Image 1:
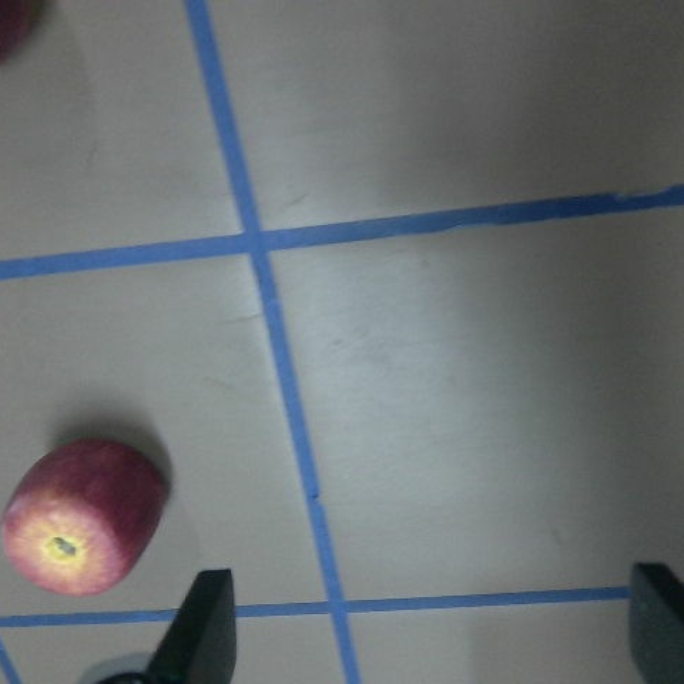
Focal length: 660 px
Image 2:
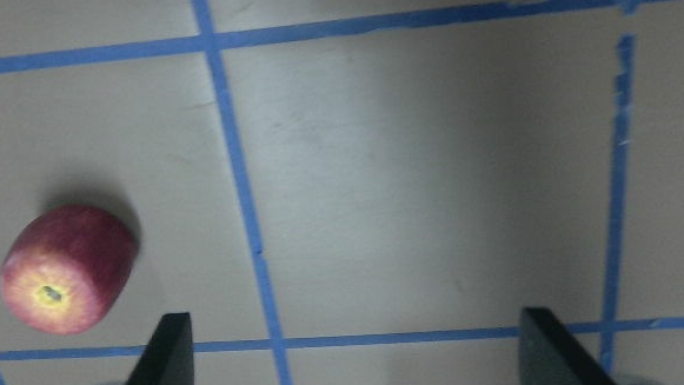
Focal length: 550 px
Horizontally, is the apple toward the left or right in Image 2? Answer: Left.
